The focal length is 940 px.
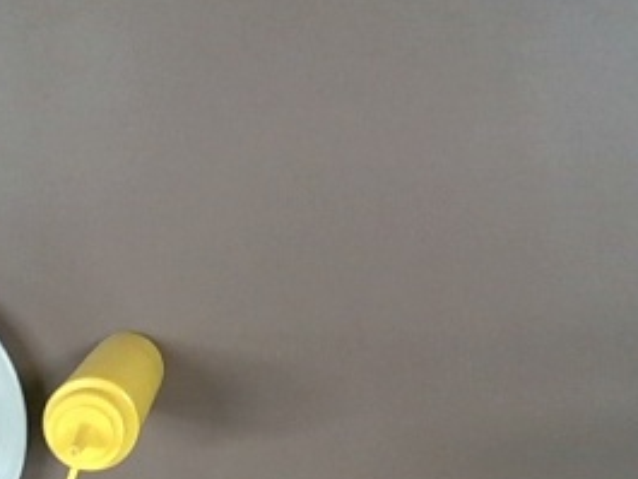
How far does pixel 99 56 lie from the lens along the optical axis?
22.70 inches

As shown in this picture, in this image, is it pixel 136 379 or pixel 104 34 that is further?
pixel 104 34

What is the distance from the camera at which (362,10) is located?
1.913 ft

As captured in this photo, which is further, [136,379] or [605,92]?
[605,92]

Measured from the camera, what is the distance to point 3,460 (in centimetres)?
58.3

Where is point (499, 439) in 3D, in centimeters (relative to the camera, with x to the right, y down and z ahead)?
(11.6, 12.9, 61.0)

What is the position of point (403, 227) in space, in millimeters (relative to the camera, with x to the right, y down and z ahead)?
(52, -8, 596)

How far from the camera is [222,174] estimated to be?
587 mm

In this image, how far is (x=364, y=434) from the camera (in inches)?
23.85

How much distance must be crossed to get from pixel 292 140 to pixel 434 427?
0.674ft

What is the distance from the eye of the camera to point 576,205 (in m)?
0.601

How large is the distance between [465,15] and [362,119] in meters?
0.090

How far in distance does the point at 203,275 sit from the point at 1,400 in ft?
0.502

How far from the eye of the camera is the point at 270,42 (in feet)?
1.908

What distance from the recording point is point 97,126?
0.580m

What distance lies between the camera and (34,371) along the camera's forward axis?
1.942 feet

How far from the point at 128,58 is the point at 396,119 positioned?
0.562 ft

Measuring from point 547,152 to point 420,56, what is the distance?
10.0cm

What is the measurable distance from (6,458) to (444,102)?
0.359m

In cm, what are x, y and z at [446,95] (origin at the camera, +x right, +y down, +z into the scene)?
(7.9, -9.0, 59.1)
